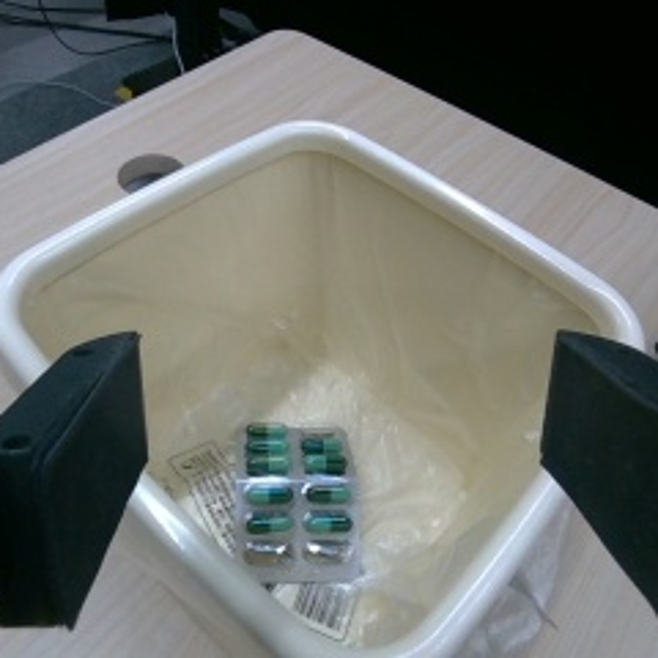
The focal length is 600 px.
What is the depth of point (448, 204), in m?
0.221
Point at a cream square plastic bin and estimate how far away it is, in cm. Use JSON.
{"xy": [335, 297], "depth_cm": 29.9}
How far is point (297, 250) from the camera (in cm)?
27.8
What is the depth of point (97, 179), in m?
0.431
